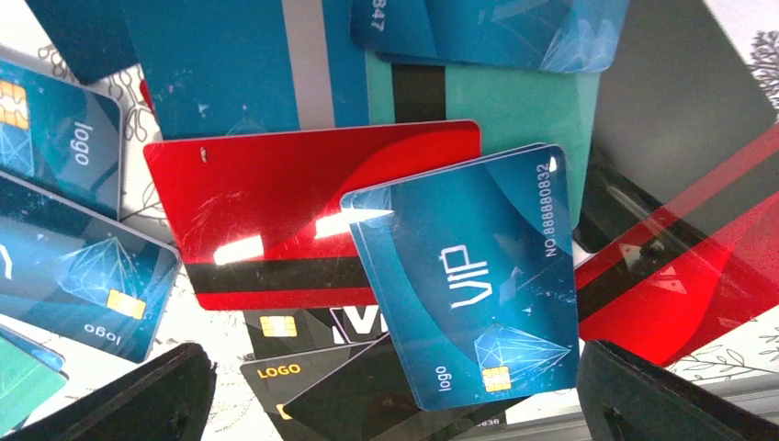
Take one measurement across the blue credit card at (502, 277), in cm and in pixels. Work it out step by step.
Actual size ~ 5.5 cm
Opposite edges: (381, 308), (571, 261)
Apparent size = sqrt((571 - 381)**2 + (308 - 261)**2) = 196 px
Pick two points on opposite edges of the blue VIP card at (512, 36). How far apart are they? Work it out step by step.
Actual size ~ 5.8 cm
Opposite edges: (352, 36), (618, 36)
Apparent size = 618 - 352 = 266 px
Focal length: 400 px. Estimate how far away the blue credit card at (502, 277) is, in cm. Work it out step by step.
Depth = focal length * actual size / apparent size = 400 * 5.5 / 196 = 11.2 cm
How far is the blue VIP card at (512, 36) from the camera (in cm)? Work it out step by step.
Depth = focal length * actual size / apparent size = 400 * 5.8 / 266 = 8.7 cm
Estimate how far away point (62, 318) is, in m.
0.13
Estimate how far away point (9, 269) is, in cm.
12.0
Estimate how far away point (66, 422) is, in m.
0.06
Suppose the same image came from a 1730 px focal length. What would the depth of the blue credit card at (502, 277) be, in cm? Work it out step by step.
Depth = focal length * actual size / apparent size = 1730 * 5.5 / 196 = 48.5 cm
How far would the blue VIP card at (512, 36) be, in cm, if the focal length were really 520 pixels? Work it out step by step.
Depth = focal length * actual size / apparent size = 520 * 5.8 / 266 = 11.3 cm
